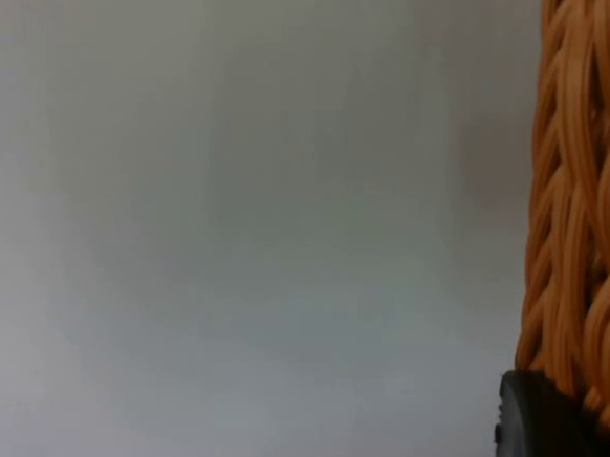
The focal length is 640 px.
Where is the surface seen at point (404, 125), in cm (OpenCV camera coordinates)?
(3.6, -3.8, 23.5)

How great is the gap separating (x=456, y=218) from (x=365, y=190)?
0.141 feet

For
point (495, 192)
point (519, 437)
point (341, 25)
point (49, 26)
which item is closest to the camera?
point (519, 437)

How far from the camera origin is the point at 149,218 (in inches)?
8.19

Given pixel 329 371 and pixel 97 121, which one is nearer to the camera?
pixel 97 121

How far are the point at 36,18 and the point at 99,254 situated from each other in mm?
71

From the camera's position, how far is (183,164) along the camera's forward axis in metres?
0.208

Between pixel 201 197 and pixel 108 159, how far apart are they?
1.23 inches

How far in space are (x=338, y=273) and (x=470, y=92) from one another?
84 mm

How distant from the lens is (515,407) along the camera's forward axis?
0.398 ft

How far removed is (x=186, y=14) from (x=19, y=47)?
0.048 metres

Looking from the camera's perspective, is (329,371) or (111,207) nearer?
(111,207)

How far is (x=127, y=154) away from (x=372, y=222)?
0.299 feet

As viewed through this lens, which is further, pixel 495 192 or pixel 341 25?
pixel 495 192

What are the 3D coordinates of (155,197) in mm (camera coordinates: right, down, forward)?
(-48, -10, 207)

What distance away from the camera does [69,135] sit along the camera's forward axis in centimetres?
19.4

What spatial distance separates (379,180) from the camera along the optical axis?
0.775 feet

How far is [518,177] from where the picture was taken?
0.259m

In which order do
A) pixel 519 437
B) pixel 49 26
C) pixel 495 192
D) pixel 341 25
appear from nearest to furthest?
pixel 519 437
pixel 49 26
pixel 341 25
pixel 495 192

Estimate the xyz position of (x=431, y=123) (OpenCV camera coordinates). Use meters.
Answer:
(0.047, -0.039, 0.238)

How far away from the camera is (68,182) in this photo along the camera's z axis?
0.645ft

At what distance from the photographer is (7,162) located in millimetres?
189

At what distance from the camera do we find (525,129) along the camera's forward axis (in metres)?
0.255
